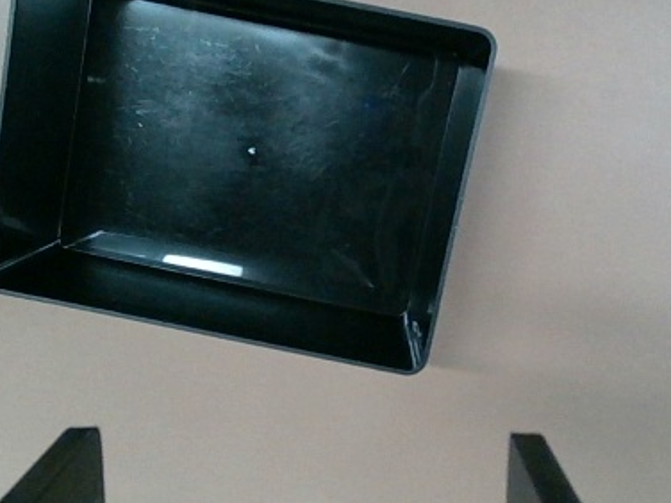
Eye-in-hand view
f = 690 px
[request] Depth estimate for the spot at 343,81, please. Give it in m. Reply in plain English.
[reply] About 0.547 metres.
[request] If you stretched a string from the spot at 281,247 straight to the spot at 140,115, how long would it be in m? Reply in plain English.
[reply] The distance is about 0.159 metres.
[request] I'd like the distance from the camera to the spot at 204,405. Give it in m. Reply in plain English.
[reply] Looks like 0.612 metres.
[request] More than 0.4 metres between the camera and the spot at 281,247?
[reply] Yes.
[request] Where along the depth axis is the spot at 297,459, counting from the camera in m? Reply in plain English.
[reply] Estimated at 0.615 metres.
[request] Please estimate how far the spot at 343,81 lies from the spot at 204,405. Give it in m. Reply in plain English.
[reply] Roughly 0.302 metres in a straight line.
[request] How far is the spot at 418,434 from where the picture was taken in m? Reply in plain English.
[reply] Approximately 0.603 metres.
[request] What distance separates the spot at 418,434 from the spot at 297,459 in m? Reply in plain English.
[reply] approx 0.108 metres
